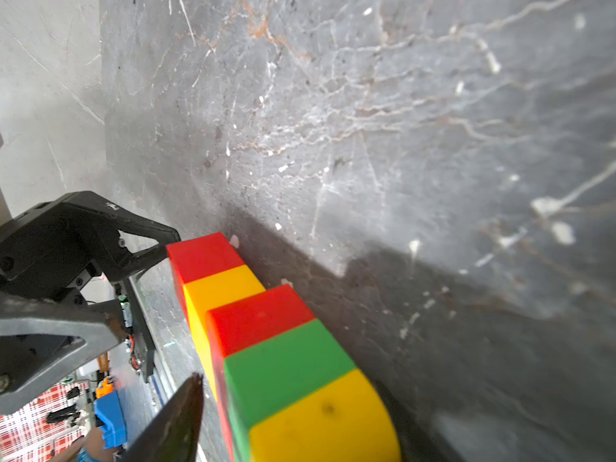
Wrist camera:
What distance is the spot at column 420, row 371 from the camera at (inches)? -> About 3.5 in
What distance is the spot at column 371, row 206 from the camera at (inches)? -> About 3.8 in
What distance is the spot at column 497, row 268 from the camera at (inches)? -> About 2.9 in
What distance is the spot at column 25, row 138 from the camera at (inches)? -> About 17.4 in
